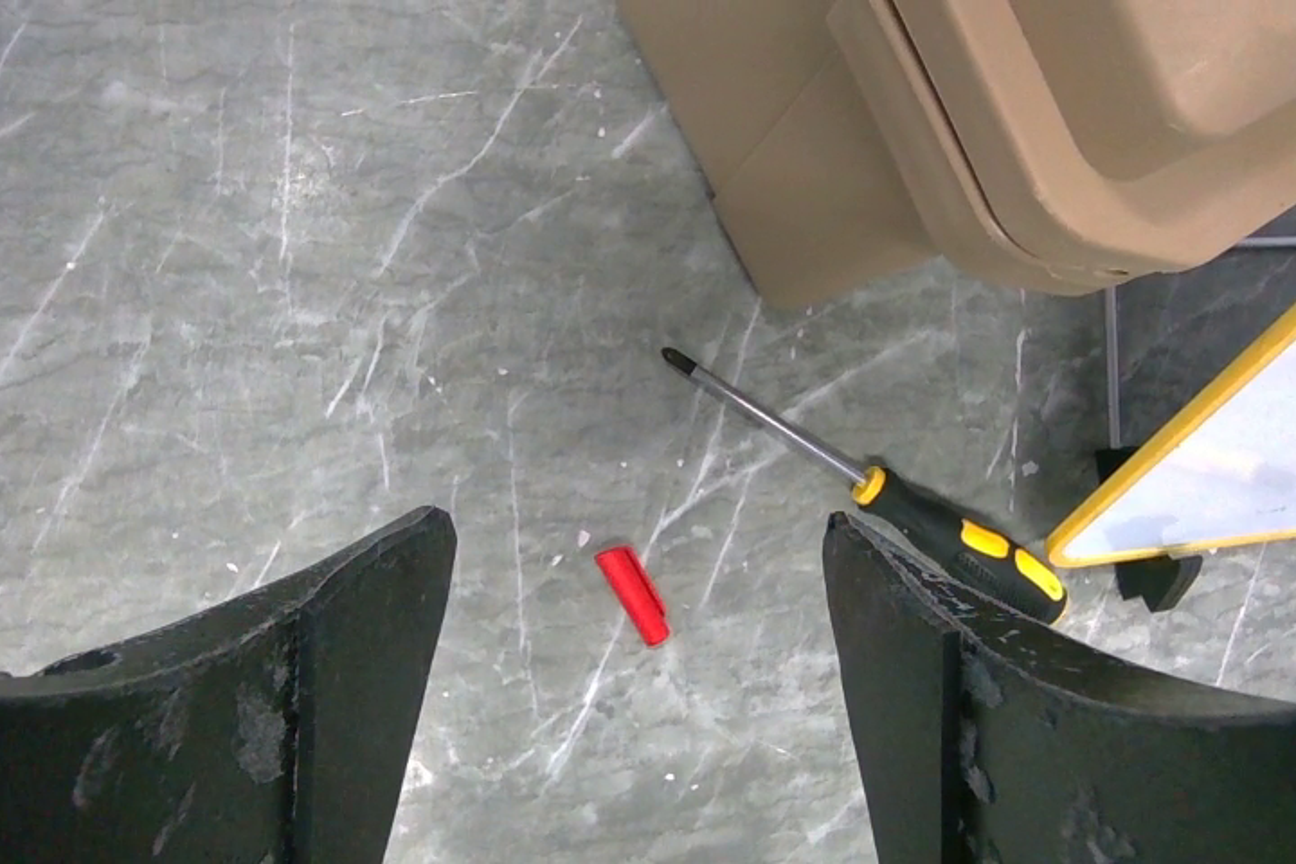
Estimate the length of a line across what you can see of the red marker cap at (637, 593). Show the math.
Real size ≈ 4.2 cm
Edge pixels: (610, 547), (665, 640)
Size in the image = √((665 - 610)² + (640 - 547)²) = 108 px
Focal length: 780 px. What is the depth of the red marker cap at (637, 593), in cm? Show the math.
Depth = focal length · real size / size in the image = 780 · 4.2 / 108 = 30.3 cm
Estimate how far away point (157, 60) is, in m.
0.28
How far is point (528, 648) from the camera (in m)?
0.30
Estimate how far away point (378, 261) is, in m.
0.29
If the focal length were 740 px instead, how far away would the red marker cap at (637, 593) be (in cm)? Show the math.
Depth = focal length · real size / size in the image = 740 · 4.2 / 108 = 28.8 cm
